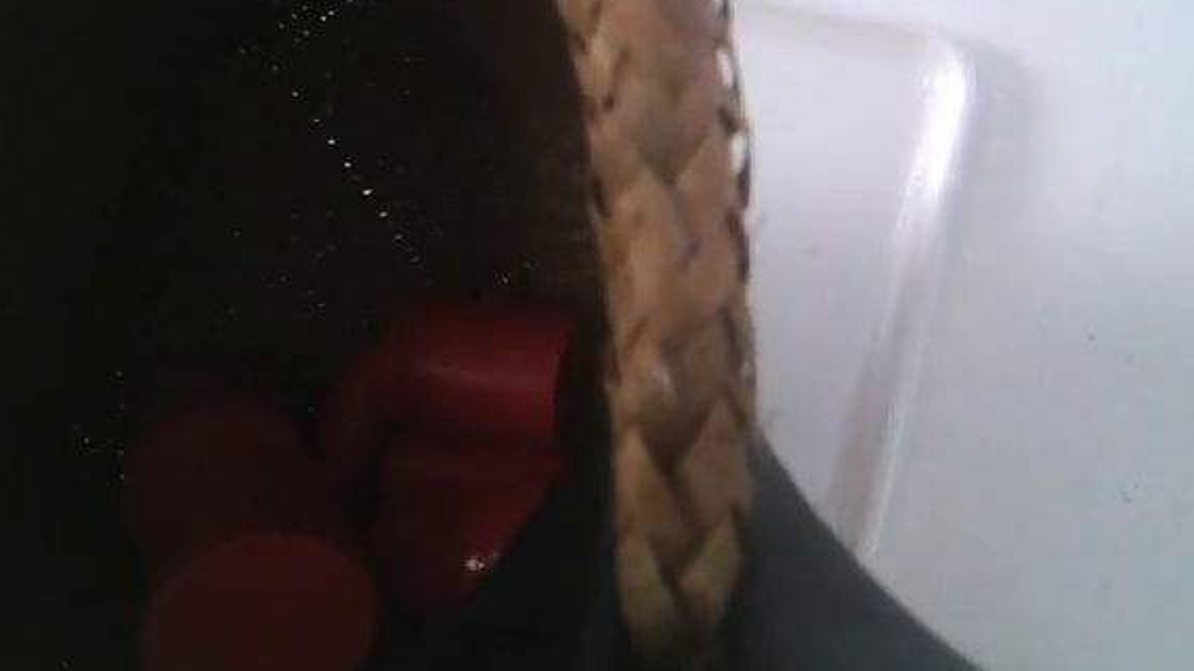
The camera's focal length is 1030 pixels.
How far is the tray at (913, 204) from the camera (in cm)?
40.8
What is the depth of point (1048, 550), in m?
0.344
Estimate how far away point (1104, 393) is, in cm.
36.2
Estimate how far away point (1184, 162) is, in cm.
39.2
